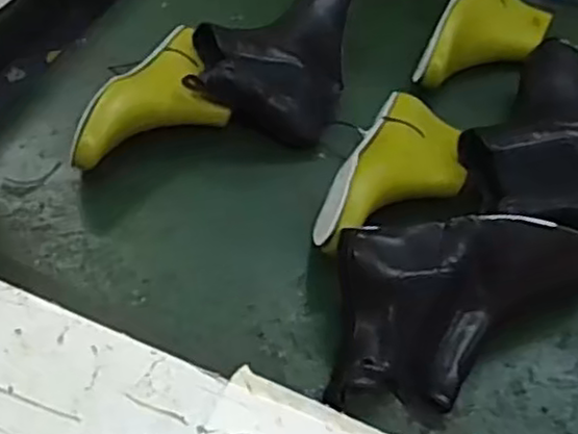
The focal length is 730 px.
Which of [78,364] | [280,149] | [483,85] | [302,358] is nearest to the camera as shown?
[78,364]

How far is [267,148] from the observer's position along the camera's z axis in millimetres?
806

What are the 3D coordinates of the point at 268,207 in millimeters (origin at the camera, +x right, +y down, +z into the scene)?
(-21, -9, 721)

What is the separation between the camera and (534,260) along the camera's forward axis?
2.109ft

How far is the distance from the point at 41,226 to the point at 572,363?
503 millimetres

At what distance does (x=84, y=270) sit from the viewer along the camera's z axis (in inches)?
25.89

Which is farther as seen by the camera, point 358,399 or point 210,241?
point 210,241

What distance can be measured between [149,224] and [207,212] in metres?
0.058

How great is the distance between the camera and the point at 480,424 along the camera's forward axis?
0.595 meters

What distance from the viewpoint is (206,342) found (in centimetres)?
62.0

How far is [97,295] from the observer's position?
63.9 centimetres

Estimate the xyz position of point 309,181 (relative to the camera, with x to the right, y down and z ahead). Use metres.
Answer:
(0.021, -0.036, 0.735)

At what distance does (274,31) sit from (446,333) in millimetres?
388

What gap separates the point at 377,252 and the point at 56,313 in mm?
264

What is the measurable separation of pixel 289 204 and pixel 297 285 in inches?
3.60

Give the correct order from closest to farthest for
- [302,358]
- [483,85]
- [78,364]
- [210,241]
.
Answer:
[78,364], [302,358], [210,241], [483,85]

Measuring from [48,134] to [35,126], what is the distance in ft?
0.073

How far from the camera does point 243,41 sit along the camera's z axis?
2.564ft

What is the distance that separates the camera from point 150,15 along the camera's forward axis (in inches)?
36.41

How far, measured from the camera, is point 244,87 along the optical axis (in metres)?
0.735

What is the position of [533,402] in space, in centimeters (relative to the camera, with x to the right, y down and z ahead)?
(20.6, 15.6, 61.5)

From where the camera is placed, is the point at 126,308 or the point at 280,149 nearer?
the point at 126,308

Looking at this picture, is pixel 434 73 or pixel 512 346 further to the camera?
pixel 434 73
